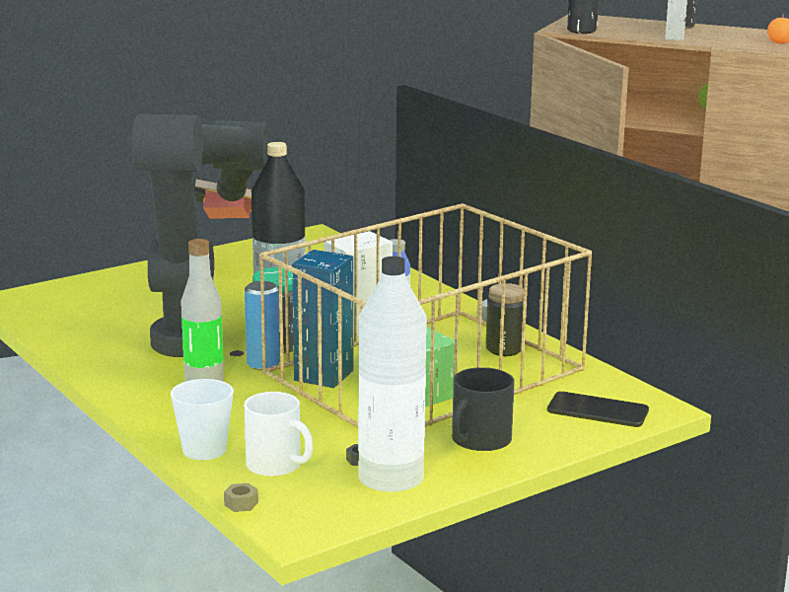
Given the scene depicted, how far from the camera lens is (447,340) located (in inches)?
85.56

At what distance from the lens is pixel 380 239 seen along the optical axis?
2409 mm

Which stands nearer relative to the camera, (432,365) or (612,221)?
(432,365)

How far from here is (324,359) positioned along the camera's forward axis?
2.217 meters

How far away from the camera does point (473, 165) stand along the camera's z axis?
2.827 meters

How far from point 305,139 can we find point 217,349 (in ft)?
7.879

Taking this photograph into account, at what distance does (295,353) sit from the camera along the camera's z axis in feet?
7.330

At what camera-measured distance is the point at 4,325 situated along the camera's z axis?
2.451 m

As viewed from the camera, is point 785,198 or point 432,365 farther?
point 785,198

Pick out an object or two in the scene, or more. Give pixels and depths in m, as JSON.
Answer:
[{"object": "box", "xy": [334, 276], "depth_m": 2.165}, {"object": "can", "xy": [255, 325], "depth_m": 2.257}]

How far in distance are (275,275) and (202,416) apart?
0.426m

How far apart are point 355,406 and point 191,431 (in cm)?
28.8

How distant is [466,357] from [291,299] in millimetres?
298

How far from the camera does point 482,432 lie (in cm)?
202.9

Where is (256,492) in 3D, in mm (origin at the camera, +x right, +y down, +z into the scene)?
(-179, 256, 1887)

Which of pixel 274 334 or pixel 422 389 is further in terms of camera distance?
pixel 274 334

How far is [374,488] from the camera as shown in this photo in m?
1.934

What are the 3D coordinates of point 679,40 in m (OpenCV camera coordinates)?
(0.710, -0.636, 3.625)
